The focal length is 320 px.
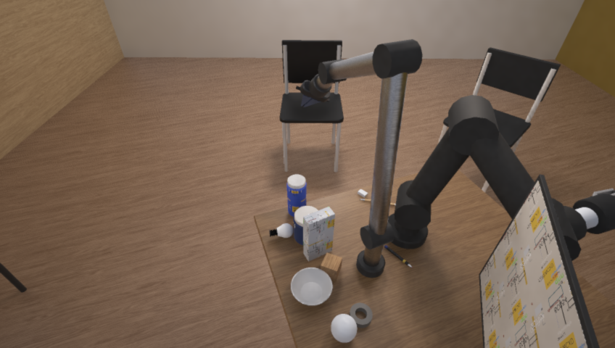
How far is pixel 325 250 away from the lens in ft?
3.38

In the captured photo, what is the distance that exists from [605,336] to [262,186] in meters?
1.89

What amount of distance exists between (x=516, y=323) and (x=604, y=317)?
1.854ft

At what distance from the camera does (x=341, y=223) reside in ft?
3.75

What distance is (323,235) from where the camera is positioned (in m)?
0.98

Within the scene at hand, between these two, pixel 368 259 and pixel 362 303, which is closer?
pixel 362 303

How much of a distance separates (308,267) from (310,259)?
0.06 meters

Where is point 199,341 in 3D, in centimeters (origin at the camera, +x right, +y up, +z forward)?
(-50.5, -78.7, 151.5)

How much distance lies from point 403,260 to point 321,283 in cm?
27.3

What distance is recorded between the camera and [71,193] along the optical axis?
2.28 meters

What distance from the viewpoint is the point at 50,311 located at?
5.333 feet

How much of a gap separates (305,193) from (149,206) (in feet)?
4.98

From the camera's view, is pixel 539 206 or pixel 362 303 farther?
pixel 362 303

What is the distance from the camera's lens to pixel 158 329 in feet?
5.11

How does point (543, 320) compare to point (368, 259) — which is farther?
point (368, 259)

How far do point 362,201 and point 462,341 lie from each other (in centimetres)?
54.4

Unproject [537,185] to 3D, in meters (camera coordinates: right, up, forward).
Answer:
(0.433, -0.022, 0.607)

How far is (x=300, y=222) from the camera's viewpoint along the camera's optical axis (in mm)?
1007

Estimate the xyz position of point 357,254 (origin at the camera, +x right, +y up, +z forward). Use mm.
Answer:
(163, -259, 1044)

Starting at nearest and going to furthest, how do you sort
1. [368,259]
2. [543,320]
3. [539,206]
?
1. [543,320]
2. [539,206]
3. [368,259]

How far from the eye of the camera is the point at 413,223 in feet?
3.26

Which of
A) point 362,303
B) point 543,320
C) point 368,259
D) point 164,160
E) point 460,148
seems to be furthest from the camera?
point 164,160

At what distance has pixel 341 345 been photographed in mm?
828
